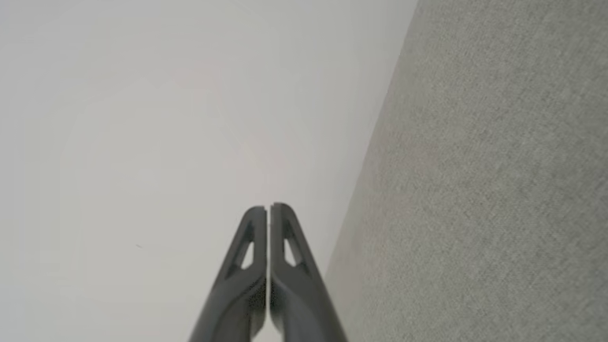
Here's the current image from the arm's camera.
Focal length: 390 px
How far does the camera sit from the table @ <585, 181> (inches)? 6.4
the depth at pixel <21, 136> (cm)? 49.3
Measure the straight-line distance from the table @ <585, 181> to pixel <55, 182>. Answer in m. 0.603
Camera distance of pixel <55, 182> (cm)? 53.7
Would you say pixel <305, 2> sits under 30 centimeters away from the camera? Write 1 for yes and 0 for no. 0
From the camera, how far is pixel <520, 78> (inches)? 8.0
